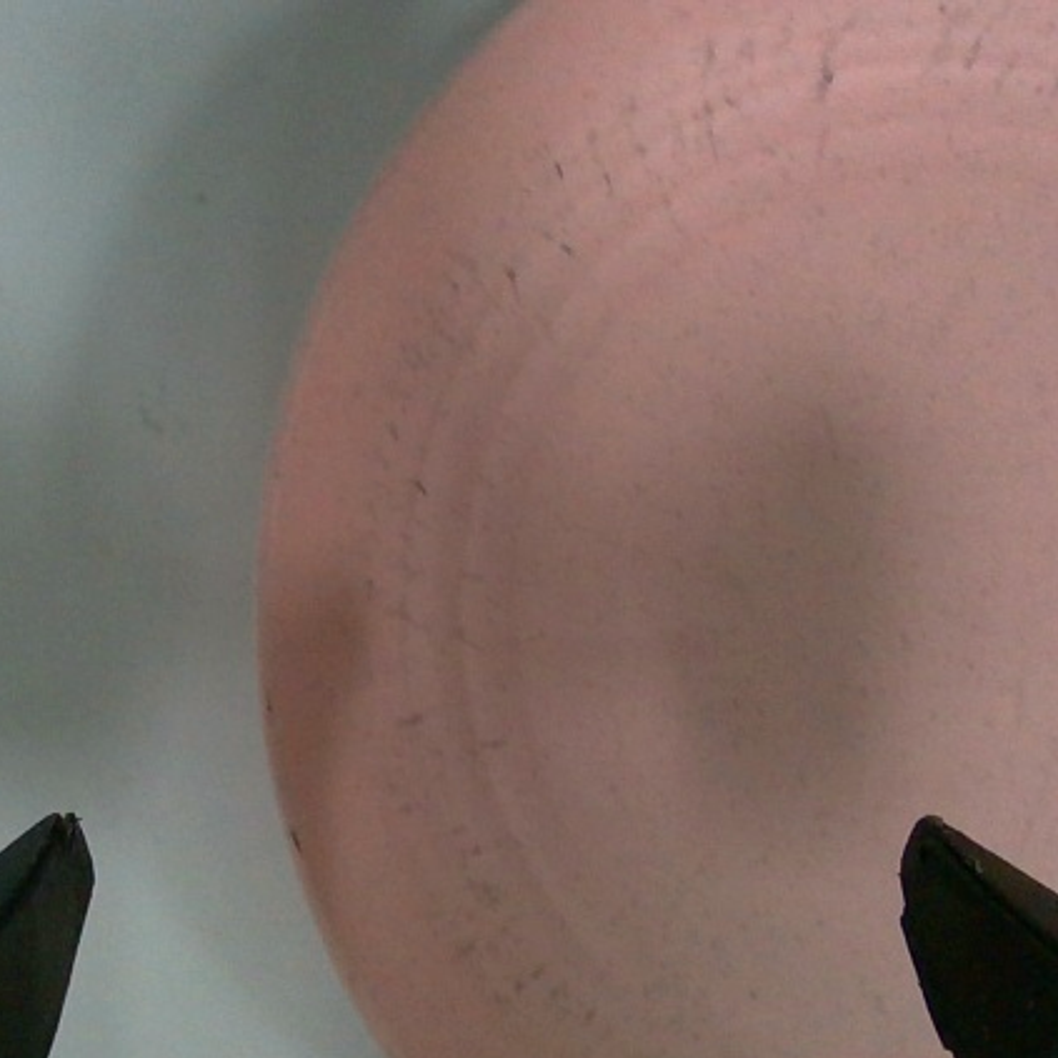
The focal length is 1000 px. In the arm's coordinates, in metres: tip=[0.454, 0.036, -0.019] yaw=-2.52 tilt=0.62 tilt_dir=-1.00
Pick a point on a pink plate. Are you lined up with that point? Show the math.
Pink plate: at (724, 506)
Where the gripper would land if lowered straight down: (424, 789)
Offset right in the image ≈ 0.046 m
Offset up in the image ≈ 0.044 m
Image right, in the arm's axes = (cos(yaw), sin(yaw)) = (cos(-2.52), sin(-2.52)) = (-0.813, -0.582)
Image up, in the arm's axes = (-sin(yaw), cos(yaw)) = (0.582, -0.813)
Move = offset right × image right + offset up × image up = 0.046 × (-0.813, -0.582) + 0.044 × (0.582, -0.813) = (-0.012, -0.063) m
Goal = tip + move = (0.454, 0.036) + (-0.012, -0.063) = (0.442, -0.027) m
Length of the move = √((-0.012)² + (-0.063)²) = 0.064 m
Lined up (within 0.02 m)? 0.064 ≥ 0.02, so no
